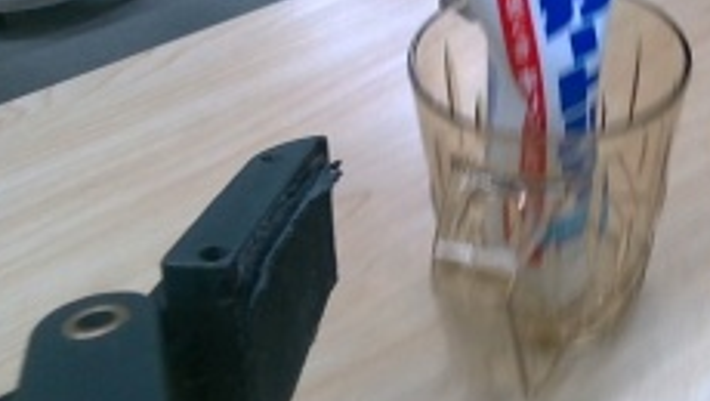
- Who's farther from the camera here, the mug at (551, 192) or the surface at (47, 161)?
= surface at (47, 161)
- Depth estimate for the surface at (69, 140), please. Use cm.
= 35.5
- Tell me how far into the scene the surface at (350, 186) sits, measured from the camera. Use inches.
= 11.7
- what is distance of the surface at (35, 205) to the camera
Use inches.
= 12.8
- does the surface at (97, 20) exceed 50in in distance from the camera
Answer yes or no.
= yes
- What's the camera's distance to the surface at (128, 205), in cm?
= 31.3
